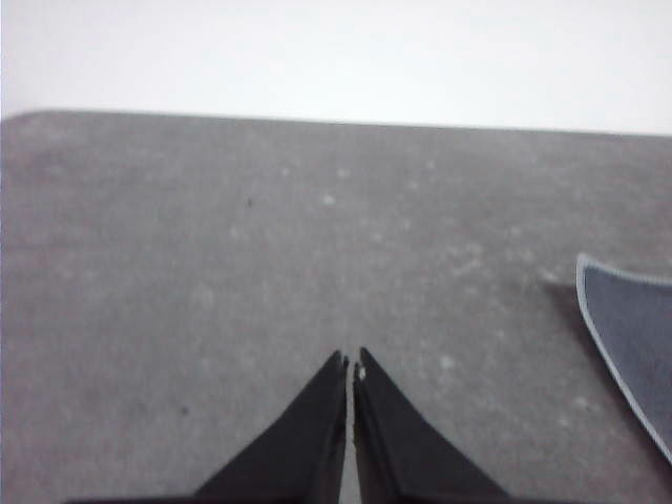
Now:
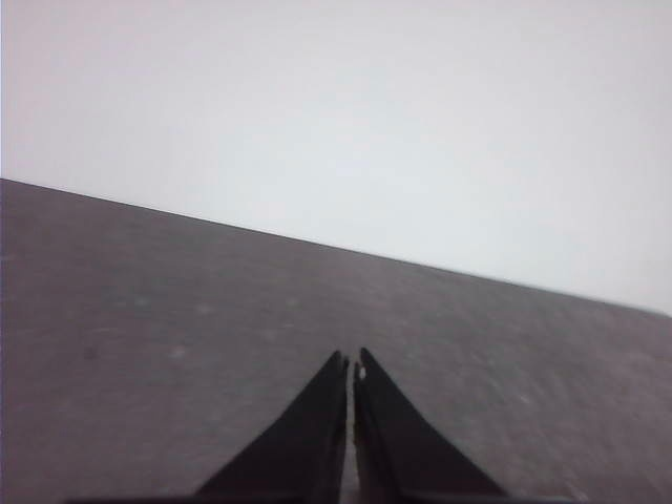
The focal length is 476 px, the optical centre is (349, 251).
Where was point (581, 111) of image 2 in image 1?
out of view
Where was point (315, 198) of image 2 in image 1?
[432, 71]
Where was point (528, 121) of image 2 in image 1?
out of view
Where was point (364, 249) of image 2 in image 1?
[494, 122]
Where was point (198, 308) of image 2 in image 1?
[335, 172]
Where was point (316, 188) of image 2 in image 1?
[431, 59]
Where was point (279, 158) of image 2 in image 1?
[388, 31]
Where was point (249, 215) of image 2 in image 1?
[368, 106]
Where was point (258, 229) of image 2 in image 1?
[379, 120]
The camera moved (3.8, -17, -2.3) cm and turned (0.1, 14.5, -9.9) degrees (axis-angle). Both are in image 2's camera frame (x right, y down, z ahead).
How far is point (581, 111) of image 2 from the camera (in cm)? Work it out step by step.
Same point in image 1: out of view, so can't triangulate
Depth ~ 73.1 cm
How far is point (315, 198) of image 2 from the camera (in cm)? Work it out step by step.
Same point in image 1: (432, 71)
Lens distortion: small
Without the rotation = (432, 71) rotated by (-0.1, -14.5, 9.9) degrees = (340, 82)
Disparity in y = 82 - 198 = -116 px
Pixels from centre = 82 - 251 = -169 px
Depth = (focal length * move down - pixels from centre * move ahead) / disparity = (476 * (-17) - (-169) * (-2.3)) / (-116) = (-8092 - 388.7) / (-116) = -8480.7 / (-116) = 73.1 cm
